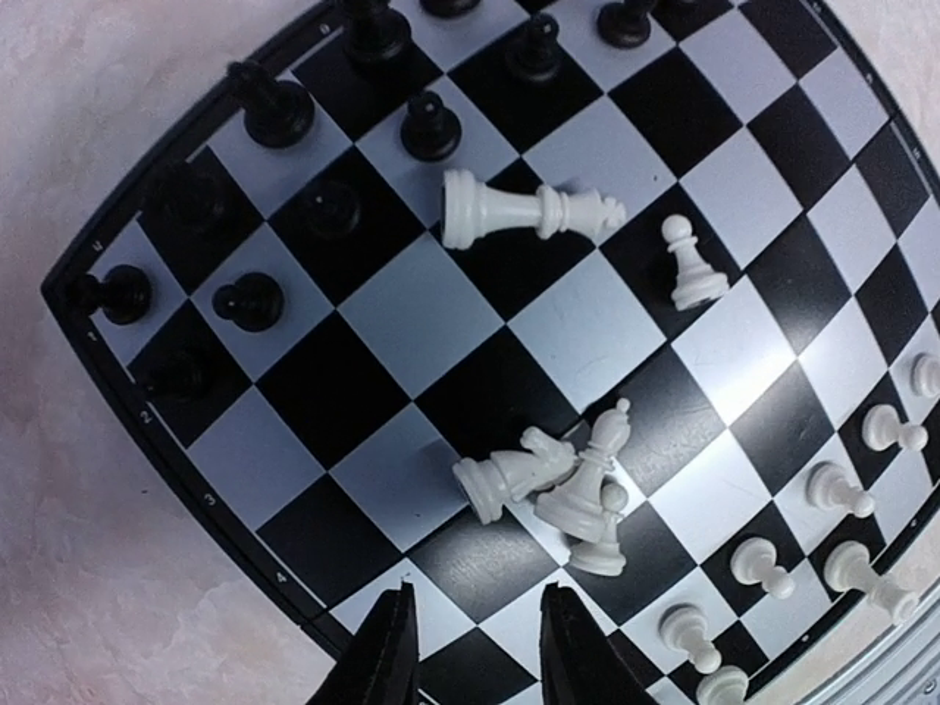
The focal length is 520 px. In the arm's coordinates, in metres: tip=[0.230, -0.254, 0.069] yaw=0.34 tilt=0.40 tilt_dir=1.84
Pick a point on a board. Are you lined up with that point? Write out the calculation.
Board: pixel (413, 356)
Going straight down, the gripper lands at: (472, 527)
Offset right in the image ≈ -0.014 m
Offset up in the image ≈ 0.047 m
Image right, in the arm's axes = (cos(yaw), sin(yaw)) = (cos(0.34), sin(0.34)) = (0.943, 0.333)
Image up, in the arm's axes = (-sin(yaw), cos(yaw)) = (-0.333, 0.943)
Move = offset right × image right + offset up × image up = -0.014 × (0.943, 0.333) + 0.047 × (-0.333, 0.943) = (-0.029, 0.040) m
Target = tip + move = (0.230, -0.254) + (-0.029, 0.040) = (0.201, -0.214) m
Distance to move = √((-0.029)² + 0.040²) = 0.049 m
Lined up (within 0.02 m)? 0.049 ≥ 0.02, so no
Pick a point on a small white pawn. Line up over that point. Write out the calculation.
Small white pawn: pixel (755, 566)
Going straight down, the gripper lands at: (472, 527)
Offset right in the image ≈ 0.086 m
Offset up in the image ≈ -0.019 m
Image right, in the arm's axes = (cos(yaw), sin(yaw)) = (cos(0.34), sin(0.34)) = (0.943, 0.333)
Image up, in the arm's axes = (-sin(yaw), cos(yaw)) = (-0.333, 0.943)
Move = offset right × image right + offset up × image up = 0.086 × (0.943, 0.333) + (-0.019) × (-0.333, 0.943) = (0.087, 0.011) m
Target = tip + move = (0.230, -0.254) + (0.087, 0.011) = (0.317, -0.243) m
Distance to move = √(0.087² + 0.011²) = 0.088 m
Lined up before the move (within 0.02 m)? 0.088 ≥ 0.02, so no
